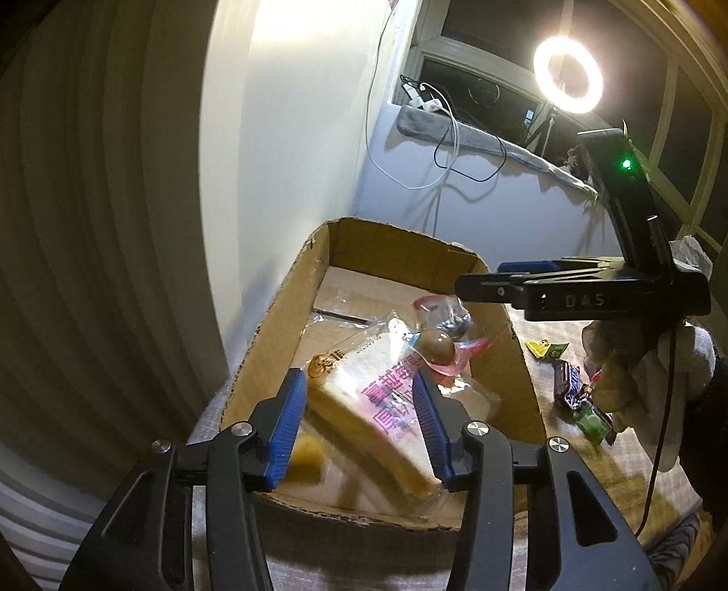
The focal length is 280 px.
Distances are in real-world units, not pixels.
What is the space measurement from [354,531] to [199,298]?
16.4cm

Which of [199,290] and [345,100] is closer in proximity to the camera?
[199,290]

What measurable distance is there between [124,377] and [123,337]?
0.056 m

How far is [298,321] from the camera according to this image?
21.7cm

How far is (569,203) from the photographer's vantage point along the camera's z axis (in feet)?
2.069

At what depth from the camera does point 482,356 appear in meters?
0.229

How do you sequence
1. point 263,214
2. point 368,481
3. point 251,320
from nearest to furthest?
1. point 368,481
2. point 263,214
3. point 251,320

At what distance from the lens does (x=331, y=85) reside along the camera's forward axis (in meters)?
0.232

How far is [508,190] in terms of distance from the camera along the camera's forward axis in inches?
26.04

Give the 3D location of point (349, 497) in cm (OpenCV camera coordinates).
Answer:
(-0.8, 11.8, 13.5)

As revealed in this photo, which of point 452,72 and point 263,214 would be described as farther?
point 452,72

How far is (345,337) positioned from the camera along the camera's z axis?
238 mm

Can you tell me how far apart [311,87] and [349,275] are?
19.6 cm

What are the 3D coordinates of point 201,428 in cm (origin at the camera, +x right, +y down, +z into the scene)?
(-10.7, 8.7, 14.8)

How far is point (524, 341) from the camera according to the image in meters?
0.291

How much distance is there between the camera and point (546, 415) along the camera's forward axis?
0.213 m

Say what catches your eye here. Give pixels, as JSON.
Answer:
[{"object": "clear-wrapped sliced bread packet", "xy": [365, 411]}]

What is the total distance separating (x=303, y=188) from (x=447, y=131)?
524 mm
